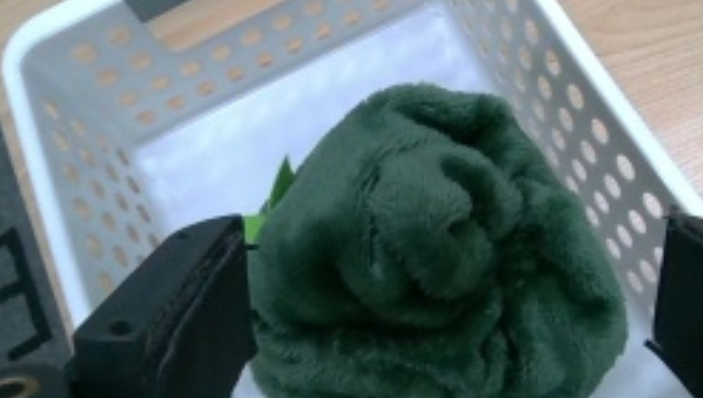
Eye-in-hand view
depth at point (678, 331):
9.0 centimetres
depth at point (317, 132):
27.1 centimetres
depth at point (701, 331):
8.4 centimetres
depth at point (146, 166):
27.8 centimetres
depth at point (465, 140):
18.2 centimetres
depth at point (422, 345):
16.0 centimetres
